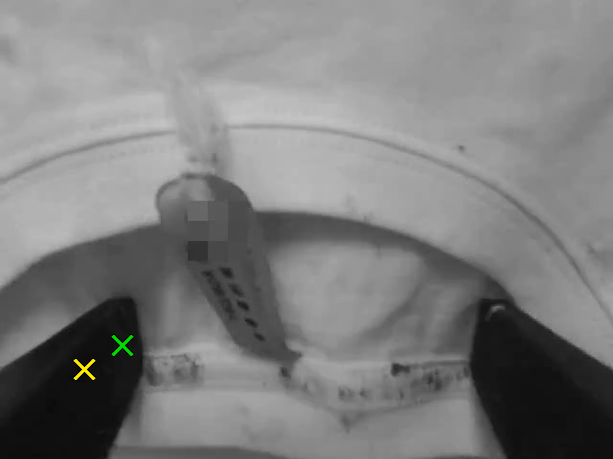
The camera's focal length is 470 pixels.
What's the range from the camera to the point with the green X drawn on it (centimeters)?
10.8 centimetres
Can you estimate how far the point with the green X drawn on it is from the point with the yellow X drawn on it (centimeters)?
1.6 centimetres
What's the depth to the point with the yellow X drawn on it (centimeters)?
9.2 centimetres
